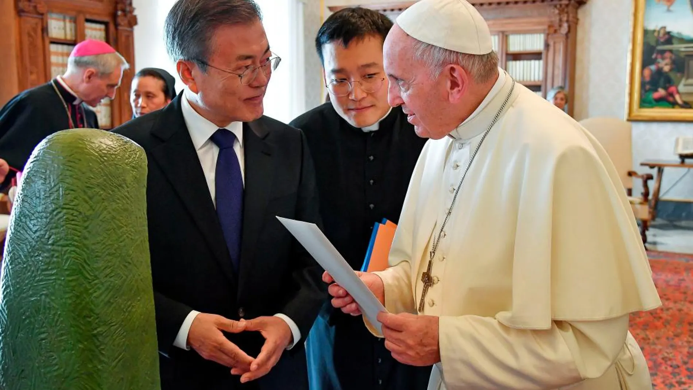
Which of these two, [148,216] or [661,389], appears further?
[661,389]

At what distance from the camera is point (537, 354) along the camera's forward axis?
122 cm

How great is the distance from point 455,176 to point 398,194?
51 cm

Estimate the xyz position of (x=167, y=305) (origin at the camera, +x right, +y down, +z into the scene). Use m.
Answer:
(-0.43, 0.26, 1.43)

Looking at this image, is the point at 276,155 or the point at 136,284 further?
the point at 276,155

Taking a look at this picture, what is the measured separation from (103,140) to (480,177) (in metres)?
0.96

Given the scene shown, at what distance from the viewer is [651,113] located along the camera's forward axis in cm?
852

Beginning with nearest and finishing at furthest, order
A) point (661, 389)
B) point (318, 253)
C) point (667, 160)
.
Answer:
point (318, 253), point (661, 389), point (667, 160)

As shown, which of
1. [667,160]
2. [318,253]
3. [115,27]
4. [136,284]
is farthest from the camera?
[667,160]

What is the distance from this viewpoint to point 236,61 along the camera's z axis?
1.61 meters

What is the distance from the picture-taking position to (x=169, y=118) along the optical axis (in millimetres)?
1606

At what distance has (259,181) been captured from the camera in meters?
1.61

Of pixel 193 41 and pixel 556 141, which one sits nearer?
pixel 556 141

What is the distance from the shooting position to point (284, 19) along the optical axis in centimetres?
861

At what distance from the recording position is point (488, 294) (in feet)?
4.42

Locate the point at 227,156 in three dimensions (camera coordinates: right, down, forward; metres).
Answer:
(-0.32, -0.11, 1.62)

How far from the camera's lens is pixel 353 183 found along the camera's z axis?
2.07m

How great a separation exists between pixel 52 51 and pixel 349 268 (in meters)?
6.19

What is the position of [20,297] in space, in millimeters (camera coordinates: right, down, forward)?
(-341, 108, 625)

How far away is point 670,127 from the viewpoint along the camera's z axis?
27.9ft

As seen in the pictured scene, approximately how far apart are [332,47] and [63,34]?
5513 mm

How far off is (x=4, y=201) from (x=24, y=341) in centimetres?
459

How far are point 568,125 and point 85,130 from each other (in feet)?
3.36
